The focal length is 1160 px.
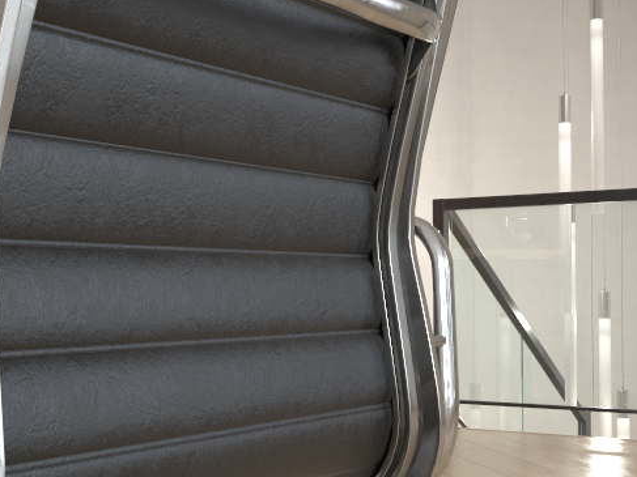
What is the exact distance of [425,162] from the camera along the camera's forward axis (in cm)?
721

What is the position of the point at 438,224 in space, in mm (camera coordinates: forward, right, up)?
(5180, 527, 62)

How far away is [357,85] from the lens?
0.87 meters

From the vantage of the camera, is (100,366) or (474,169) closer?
(100,366)

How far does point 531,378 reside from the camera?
4.95m

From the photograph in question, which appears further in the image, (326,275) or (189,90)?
(326,275)

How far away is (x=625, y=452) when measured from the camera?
4.32 meters

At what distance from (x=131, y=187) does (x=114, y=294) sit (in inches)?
2.6

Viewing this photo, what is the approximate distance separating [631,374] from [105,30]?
14.3 ft

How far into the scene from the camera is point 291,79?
80 cm

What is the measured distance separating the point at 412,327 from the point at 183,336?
267 millimetres

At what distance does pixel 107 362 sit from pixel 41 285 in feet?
0.22

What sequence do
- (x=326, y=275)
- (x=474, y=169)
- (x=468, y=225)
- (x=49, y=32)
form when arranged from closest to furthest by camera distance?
(x=49, y=32)
(x=326, y=275)
(x=468, y=225)
(x=474, y=169)

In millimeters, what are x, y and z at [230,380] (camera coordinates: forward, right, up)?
(749, -57, -93)

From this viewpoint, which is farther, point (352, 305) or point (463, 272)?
point (463, 272)

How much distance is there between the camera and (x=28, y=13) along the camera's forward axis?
57 cm

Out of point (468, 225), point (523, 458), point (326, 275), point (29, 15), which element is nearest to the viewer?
point (29, 15)

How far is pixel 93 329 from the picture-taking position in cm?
65

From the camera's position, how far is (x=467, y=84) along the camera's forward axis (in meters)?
7.75

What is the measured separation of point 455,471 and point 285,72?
10.6ft

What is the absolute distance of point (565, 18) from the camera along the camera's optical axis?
7.98 metres

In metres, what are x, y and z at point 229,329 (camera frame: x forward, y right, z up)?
(0.76, -0.06, -0.06)

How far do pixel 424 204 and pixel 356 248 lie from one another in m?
6.30
